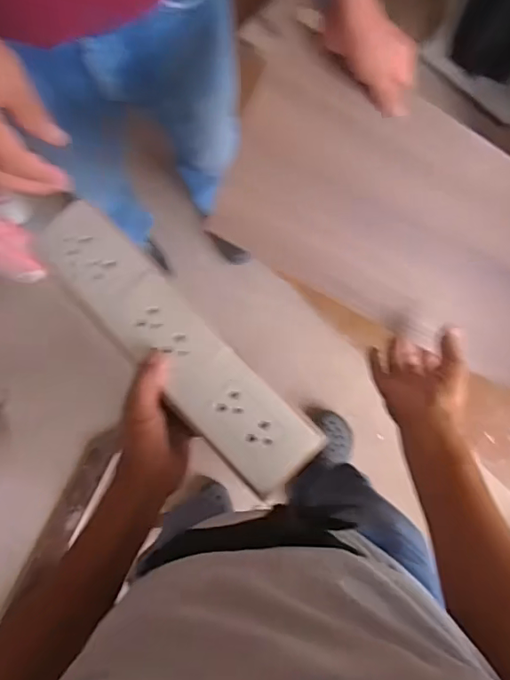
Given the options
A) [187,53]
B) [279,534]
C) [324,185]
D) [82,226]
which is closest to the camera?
[279,534]

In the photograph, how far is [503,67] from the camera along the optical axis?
3.994 feet

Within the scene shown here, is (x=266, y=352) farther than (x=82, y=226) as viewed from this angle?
Yes

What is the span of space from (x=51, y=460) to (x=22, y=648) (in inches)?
44.19

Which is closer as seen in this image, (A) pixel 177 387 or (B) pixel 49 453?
(A) pixel 177 387

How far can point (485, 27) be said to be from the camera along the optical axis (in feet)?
3.96

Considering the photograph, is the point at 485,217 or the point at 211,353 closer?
the point at 211,353

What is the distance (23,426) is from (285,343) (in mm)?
740

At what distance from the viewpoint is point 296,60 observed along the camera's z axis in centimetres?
57.6

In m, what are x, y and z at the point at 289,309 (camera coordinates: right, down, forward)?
(0.096, -0.086, 1.447)

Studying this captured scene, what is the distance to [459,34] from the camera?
1.25m

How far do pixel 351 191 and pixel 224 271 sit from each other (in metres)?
0.81

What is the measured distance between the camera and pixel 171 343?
493 millimetres

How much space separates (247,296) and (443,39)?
2.673 feet

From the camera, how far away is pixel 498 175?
0.65 meters

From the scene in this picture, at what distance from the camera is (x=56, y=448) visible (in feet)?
4.71

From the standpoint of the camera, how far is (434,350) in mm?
622

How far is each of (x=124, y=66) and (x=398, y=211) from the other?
0.39 meters

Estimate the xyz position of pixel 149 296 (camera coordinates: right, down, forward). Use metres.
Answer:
(-0.103, -0.043, 0.503)

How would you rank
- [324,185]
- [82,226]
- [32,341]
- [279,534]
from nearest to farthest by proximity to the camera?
[279,534]
[82,226]
[324,185]
[32,341]

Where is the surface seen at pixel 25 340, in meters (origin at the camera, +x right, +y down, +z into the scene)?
(-0.605, 0.001, 1.361)

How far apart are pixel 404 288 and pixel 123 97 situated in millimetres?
454

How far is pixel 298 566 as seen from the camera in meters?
0.33
